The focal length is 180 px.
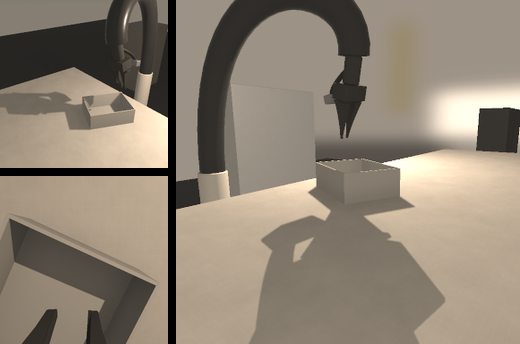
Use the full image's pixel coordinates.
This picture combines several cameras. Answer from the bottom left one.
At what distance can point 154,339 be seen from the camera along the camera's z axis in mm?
245

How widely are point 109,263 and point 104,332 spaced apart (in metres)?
0.122

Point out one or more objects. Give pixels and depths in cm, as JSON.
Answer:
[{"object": "bin", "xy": [52, 282], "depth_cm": 22.8}]

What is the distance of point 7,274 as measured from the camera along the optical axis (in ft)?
0.723

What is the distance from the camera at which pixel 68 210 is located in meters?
0.218

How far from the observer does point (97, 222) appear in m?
0.220

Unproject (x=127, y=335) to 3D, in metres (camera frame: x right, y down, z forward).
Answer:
(0.042, 0.073, 0.175)

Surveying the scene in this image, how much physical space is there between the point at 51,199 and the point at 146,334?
0.702 feet

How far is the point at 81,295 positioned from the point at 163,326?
0.395 ft

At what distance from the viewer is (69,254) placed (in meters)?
0.223

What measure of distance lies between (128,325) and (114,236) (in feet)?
0.341

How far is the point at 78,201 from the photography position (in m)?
0.217

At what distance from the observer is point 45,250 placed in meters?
0.222

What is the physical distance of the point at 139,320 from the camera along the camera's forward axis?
0.550 feet

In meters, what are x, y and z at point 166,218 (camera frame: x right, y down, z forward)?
(0.103, -0.051, 0.220)
